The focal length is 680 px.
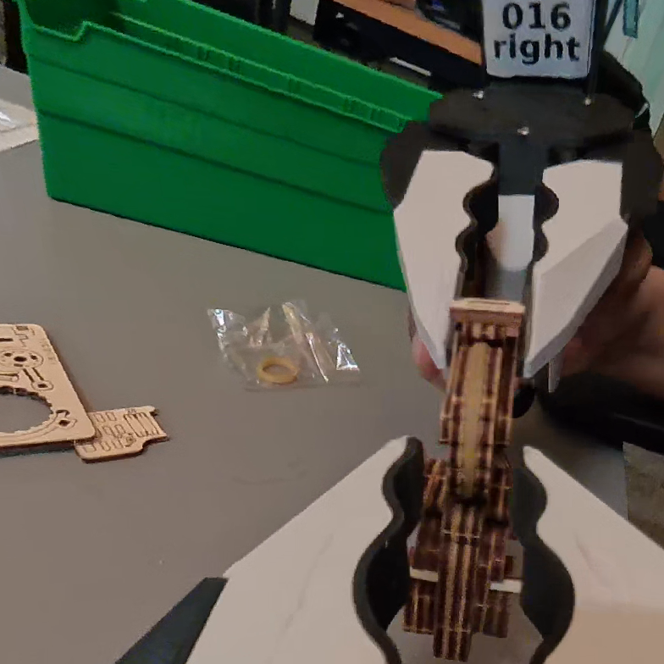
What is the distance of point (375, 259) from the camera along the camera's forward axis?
510 millimetres

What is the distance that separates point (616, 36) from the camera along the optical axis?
15.511ft

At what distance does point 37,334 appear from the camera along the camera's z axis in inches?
13.70

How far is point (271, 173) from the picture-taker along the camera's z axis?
19.03 inches

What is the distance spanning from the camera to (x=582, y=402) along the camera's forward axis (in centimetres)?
38.5

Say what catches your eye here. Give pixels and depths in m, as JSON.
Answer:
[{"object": "small plastic bag", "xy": [280, 354], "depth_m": 0.386}, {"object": "green bin", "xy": [210, 156], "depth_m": 0.480}]

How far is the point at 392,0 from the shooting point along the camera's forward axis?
1.71 metres

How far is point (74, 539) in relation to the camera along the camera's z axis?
245 mm

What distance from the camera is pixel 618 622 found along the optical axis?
75mm
